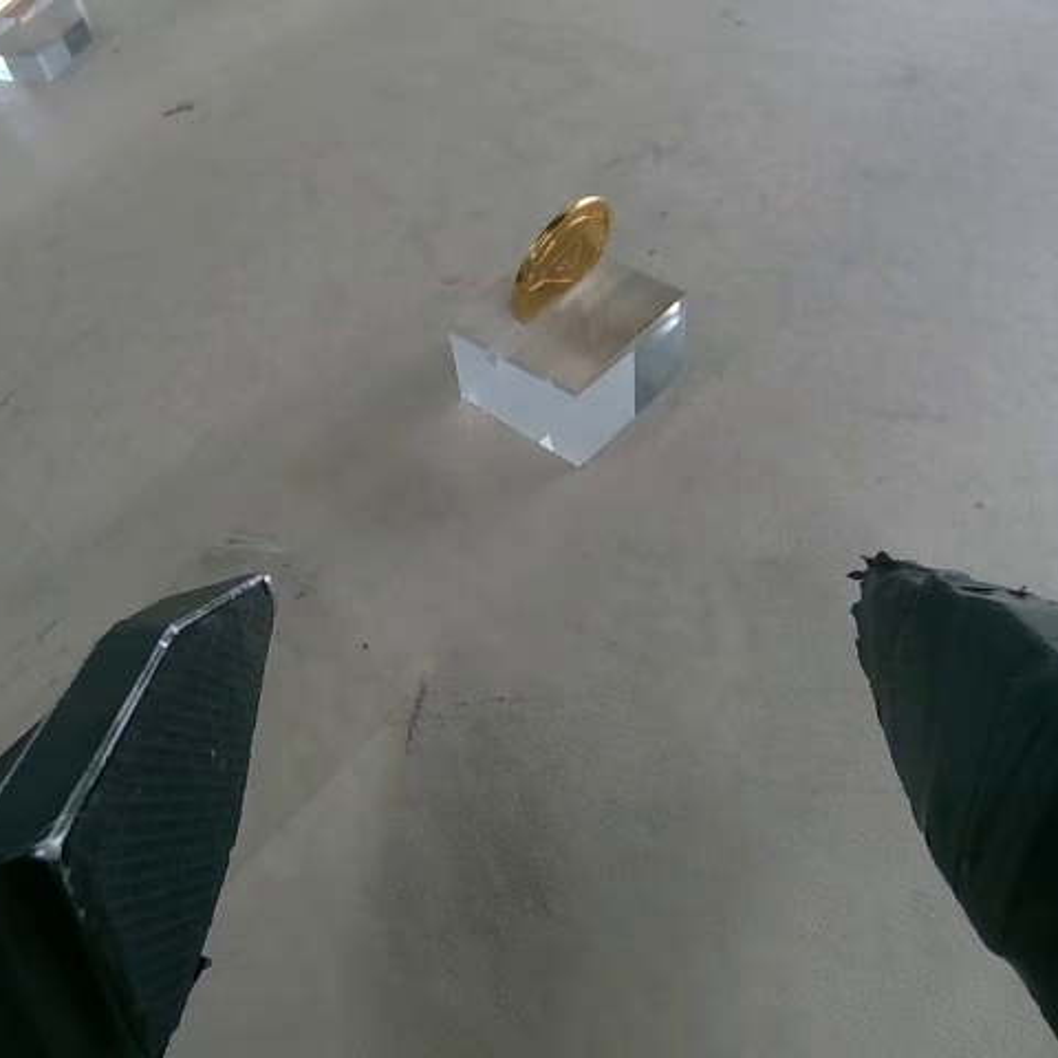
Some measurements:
Input: How wide should I open the fingers to get around the coin at pixel 560,258? No need to be exact. Reply in plain English.
Output: Best guess: 1 cm.
Input: Estimate how far from the lens the coin at pixel 560,258 is. No need to be exact. Reply in plain English.
Output: Close to 15 cm.
